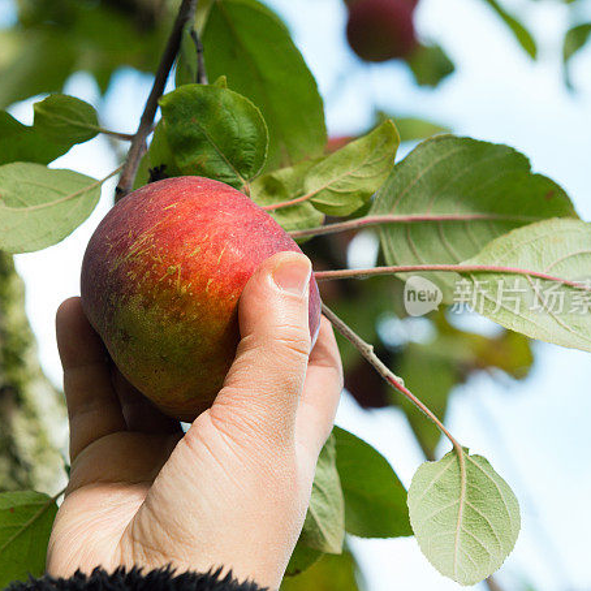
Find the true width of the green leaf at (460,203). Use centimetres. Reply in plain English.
The green leaf at (460,203) is roughly 3.9 centimetres across.
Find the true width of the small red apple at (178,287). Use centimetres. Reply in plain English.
The small red apple at (178,287) is roughly 6.6 centimetres across.
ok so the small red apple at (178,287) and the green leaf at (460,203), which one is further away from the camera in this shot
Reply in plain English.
Of the small red apple at (178,287) and the green leaf at (460,203), the one sitting further away is the green leaf.
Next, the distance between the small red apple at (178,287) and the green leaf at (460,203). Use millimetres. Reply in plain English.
The straight-line distance between the small red apple at (178,287) and the green leaf at (460,203) is 123 millimetres.
